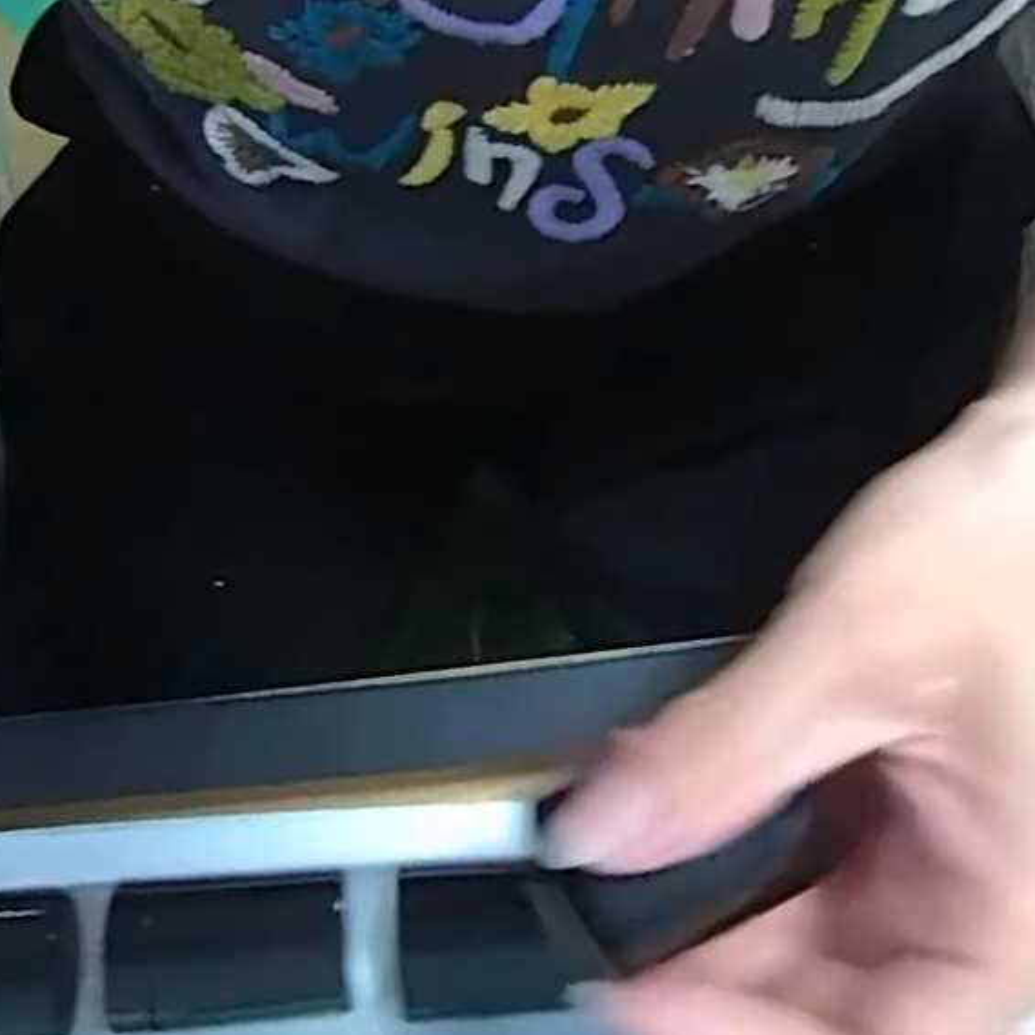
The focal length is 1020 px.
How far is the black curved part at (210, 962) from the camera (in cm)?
25.3
